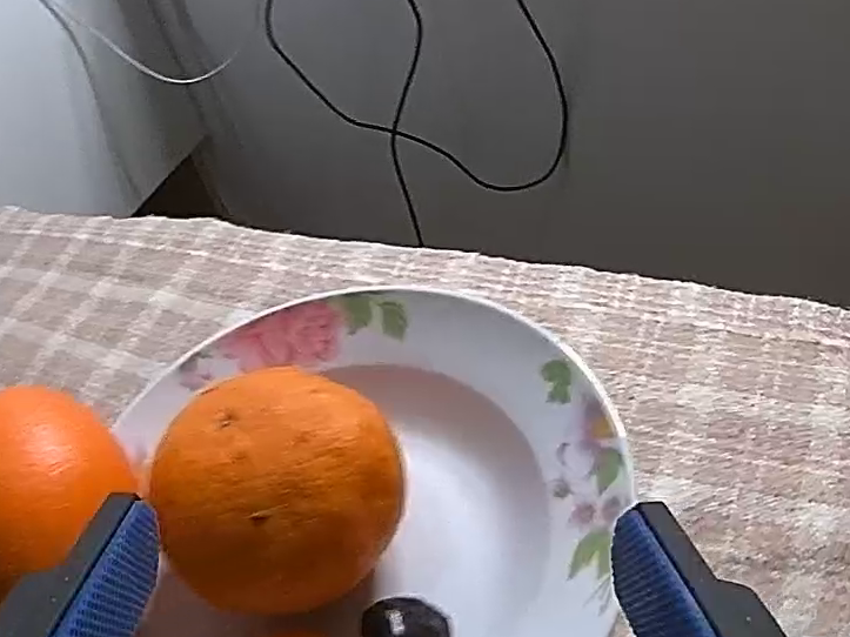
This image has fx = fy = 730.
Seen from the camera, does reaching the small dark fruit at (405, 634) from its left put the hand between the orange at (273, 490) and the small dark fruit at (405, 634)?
Yes

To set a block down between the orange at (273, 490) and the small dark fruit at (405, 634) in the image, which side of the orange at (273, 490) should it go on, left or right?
Right

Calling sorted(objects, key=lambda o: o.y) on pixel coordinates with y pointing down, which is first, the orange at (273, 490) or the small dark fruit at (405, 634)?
The orange

